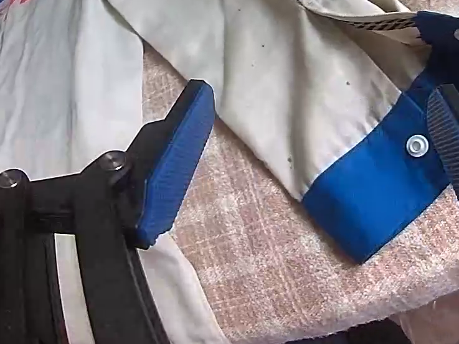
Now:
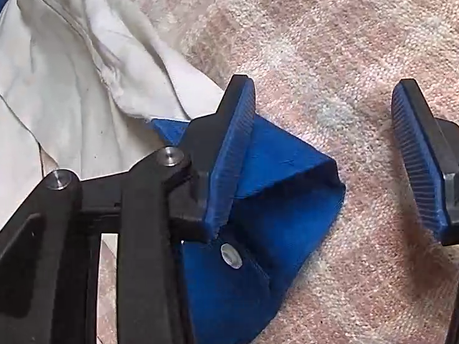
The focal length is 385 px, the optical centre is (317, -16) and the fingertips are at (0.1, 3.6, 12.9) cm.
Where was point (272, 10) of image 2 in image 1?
out of view
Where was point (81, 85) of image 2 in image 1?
[229, 5]
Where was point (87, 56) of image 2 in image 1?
out of view
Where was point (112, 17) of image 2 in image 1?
out of view
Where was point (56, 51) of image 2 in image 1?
out of view
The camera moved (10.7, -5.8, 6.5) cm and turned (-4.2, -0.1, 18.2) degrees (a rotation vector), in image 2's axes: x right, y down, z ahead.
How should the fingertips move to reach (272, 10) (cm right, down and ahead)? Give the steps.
Same point in image 1: out of view, so can't triangulate
Estimated depth ≈ 18.6 cm
Right of the camera = (x − centre x) × depth / focal length = (272 − 317) × 18.6 / 385 = -2.2 cm
Down from the camera = (y − centre y) × depth / focal length = (10 − (-16)) × 18.6 / 385 = 1.3 cm
From the fingertips = (right, down, depth) − fingertips = (-2.2, 1.3, 18.6) − (0.1, 3.6, 12.9) = (-2.3, -2.3, 5.7) cm
Would closing now pinch that exact spot? no
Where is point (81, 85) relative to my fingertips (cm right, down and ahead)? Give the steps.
Same point in image 1: (229, 5)
Lens distortion: too large to triangulate
Estimated depth ≈ 22.3 cm
Right of the camera ≈ -16.3 cm
Down from the camera ≈ 7.0 cm
From the fingertips = (right, down, depth) − fingertips = (-16.3, 7.0, 22.3) − (0.1, 3.6, 12.9) = (-16.4, 3.4, 9.4) cm
Would closing now pinch that exact spot? no
